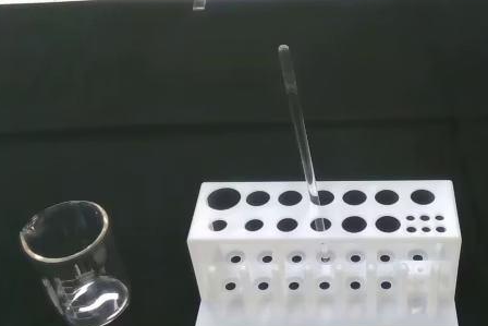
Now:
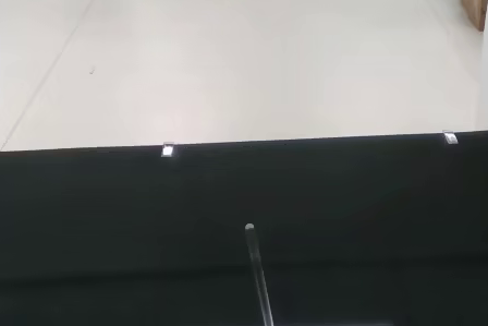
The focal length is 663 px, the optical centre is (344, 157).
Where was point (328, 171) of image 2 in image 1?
[377, 25]
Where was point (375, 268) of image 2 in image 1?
[429, 126]
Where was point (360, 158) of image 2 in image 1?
[413, 11]
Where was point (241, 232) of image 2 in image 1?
[280, 87]
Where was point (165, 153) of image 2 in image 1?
[196, 5]
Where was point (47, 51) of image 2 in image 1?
out of view
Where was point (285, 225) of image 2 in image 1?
[329, 80]
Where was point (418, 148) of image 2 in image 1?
[481, 1]
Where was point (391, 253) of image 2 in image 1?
[448, 111]
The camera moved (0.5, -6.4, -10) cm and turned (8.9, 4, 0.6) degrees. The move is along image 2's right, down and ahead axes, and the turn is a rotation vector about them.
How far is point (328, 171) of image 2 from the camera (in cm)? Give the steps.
In image 1: (377, 25)
Lens distortion: small
Corrected for the turn = (377, 25) rotated by (-8.9, -4, -0.6) degrees = (330, 130)
Parallax in y = 130 - 171 = -41 px
Pixels from centre = 130 - 157 = -27 px
Depth = (focal length * move down - pixels from centre * move ahead) / parallax = (663 * (-6.4) - (-27) * (-10)) / (-41) = (-4243.2 - 270) / (-41) = -4513.2 / (-41) = 110.1 cm
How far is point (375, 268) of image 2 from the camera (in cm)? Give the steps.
In image 1: (429, 126)
Lens distortion: small
Corrected for the turn = (429, 126) rotated by (-8.9, -4, -0.6) degrees = (383, 229)
Parallax in y = 229 - 268 = -39 px
Pixels from centre = 229 - 157 = 72 px
Depth = (focal length * move down - pixels from centre * move ahead) / parallax = (663 * (-6.4) - 72 * (-10)) / (-39) = (-4243.2 - (-720)) / (-39) = -3523.2 / (-39) = 90.3 cm
